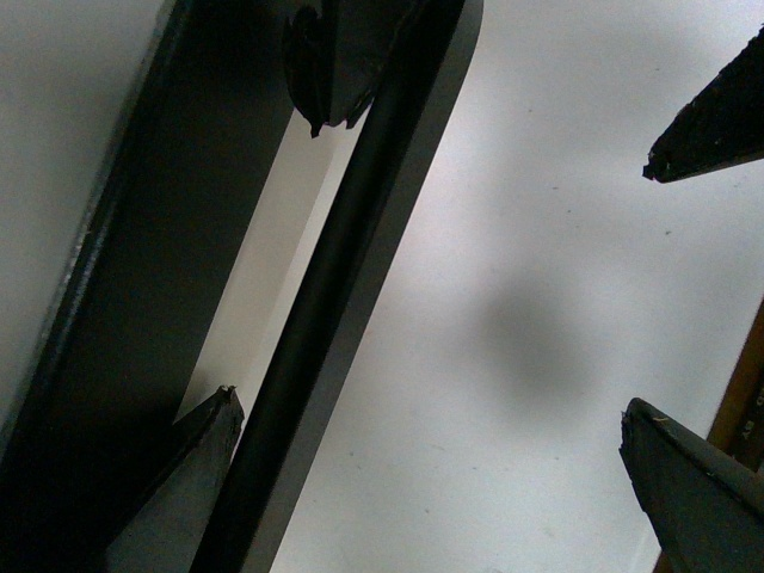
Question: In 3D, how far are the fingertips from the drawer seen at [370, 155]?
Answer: 0.05 meters in a straight line.

